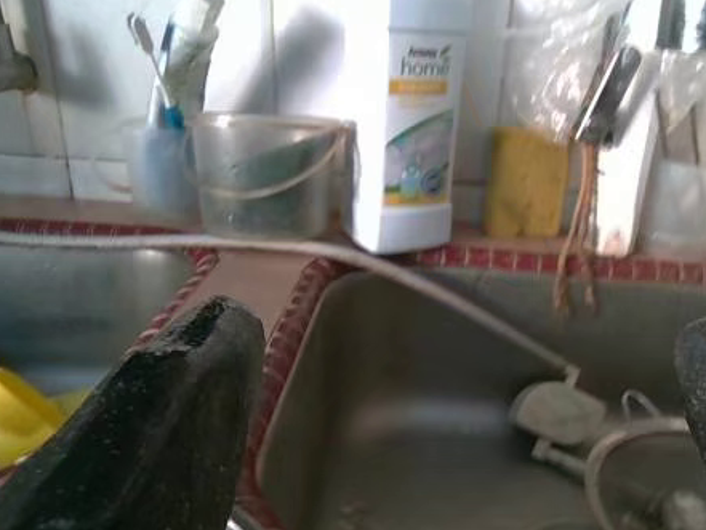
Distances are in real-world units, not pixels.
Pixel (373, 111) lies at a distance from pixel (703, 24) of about 9 inches.
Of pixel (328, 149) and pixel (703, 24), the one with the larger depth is pixel (328, 149).
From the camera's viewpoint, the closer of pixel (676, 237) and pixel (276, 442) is pixel (276, 442).
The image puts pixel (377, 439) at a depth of 21 inches.
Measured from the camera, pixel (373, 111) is 18 inches away.
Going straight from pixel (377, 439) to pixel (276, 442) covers 9 inches.
